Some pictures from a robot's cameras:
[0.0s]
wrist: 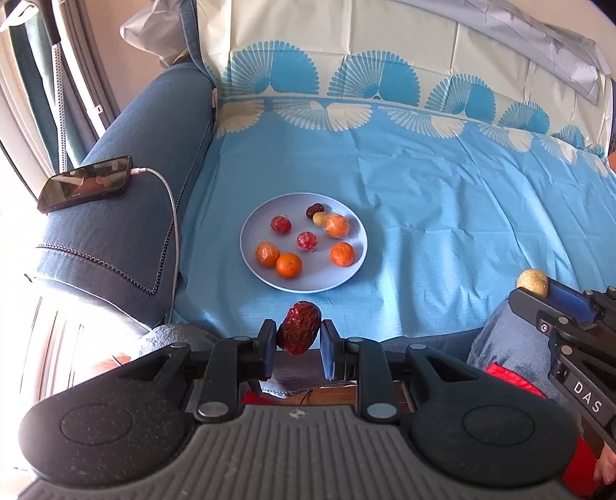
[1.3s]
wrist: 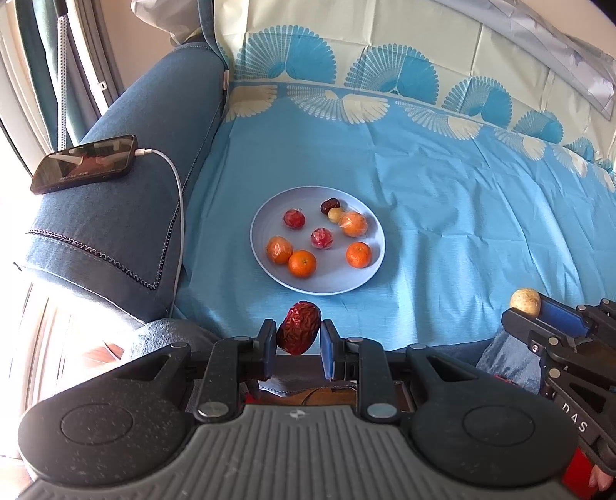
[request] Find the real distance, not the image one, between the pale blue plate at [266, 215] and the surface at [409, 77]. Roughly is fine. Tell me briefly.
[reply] About 585 millimetres apart.
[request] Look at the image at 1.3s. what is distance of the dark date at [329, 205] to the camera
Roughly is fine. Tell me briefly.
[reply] About 453 millimetres.
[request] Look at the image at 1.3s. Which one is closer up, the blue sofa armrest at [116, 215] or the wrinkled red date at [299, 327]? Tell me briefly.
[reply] That's the wrinkled red date.
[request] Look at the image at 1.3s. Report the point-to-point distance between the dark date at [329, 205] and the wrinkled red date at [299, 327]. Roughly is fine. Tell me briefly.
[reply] Around 339 millimetres, point to point.
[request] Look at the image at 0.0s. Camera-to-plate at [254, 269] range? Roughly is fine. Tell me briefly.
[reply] 409 millimetres from the camera.
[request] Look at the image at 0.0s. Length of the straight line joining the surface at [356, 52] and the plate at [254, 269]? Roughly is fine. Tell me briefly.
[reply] Estimated: 635 millimetres.
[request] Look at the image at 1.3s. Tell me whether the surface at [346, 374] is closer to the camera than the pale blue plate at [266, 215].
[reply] Yes
